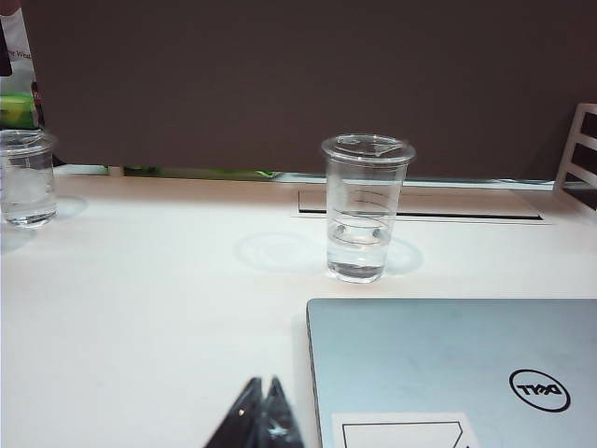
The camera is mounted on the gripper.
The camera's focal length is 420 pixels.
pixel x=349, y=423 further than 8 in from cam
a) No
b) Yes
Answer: b
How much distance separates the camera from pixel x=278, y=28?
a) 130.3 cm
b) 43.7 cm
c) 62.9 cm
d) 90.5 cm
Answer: c
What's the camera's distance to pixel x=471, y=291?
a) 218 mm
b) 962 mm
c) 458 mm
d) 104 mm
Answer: c
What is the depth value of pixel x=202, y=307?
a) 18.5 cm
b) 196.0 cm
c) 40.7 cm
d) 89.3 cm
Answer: c
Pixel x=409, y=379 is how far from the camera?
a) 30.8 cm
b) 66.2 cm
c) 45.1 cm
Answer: a
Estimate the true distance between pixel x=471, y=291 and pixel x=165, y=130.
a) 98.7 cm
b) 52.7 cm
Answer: b
